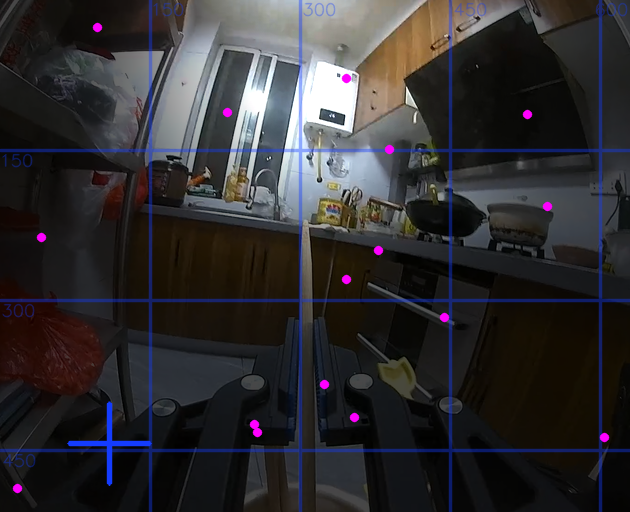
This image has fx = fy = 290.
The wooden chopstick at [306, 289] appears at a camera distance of 0.14 m.
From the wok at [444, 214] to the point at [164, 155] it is 1.67 m.
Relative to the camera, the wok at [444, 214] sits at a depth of 1.03 m.
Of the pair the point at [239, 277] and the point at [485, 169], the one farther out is the point at [239, 277].
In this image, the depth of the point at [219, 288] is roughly 1.42 m.
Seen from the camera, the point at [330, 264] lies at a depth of 1.57 m.
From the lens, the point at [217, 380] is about 1.22 m away.
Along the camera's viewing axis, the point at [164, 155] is 1.60 m out.
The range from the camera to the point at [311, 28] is 1.72 m.
